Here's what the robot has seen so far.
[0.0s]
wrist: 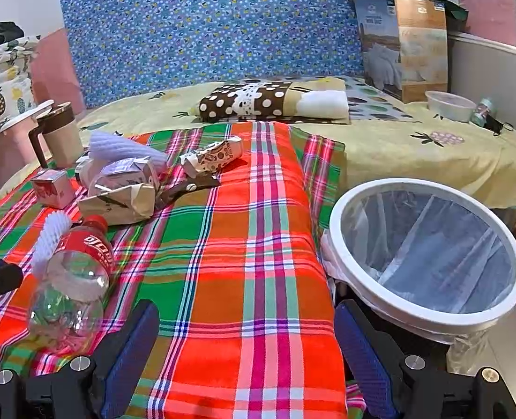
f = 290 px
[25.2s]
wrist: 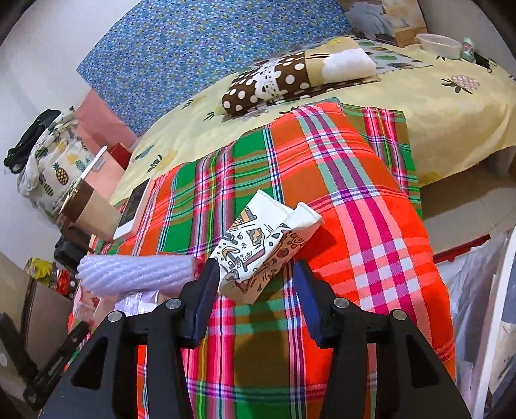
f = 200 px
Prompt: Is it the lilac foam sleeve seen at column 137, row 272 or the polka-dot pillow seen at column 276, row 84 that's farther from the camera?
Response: the polka-dot pillow

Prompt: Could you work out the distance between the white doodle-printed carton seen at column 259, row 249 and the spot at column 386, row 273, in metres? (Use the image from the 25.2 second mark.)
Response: around 0.085 m

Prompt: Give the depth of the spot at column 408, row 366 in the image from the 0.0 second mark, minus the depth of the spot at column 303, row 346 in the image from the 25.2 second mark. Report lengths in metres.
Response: -0.042 m

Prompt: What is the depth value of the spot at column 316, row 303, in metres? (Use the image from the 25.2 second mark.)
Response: around 0.076 m

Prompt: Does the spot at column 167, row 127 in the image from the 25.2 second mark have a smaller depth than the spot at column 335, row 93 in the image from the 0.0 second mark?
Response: no

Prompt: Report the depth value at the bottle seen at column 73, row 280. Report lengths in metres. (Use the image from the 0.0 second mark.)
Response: around 0.191 m

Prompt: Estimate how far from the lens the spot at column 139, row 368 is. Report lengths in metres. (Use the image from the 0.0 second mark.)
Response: around 0.081 m

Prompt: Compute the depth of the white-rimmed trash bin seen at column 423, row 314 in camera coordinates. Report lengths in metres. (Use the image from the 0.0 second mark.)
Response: around 0.189 m

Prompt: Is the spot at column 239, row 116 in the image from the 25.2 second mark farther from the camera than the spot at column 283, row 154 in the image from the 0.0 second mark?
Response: yes

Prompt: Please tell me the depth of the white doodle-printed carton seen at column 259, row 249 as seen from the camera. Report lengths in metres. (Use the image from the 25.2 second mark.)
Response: around 0.121 m

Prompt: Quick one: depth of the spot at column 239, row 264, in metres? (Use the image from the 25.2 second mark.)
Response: around 0.128 m

